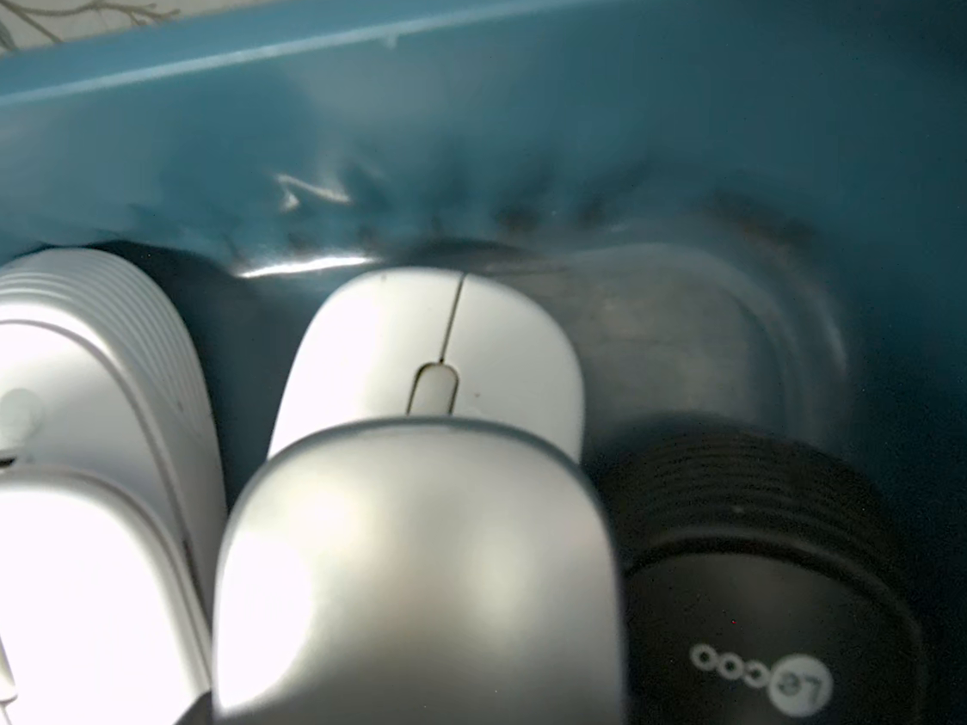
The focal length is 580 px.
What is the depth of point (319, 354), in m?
0.105
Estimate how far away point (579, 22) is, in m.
0.062
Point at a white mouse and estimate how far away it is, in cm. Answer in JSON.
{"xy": [434, 344], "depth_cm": 10.1}
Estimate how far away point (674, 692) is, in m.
0.093
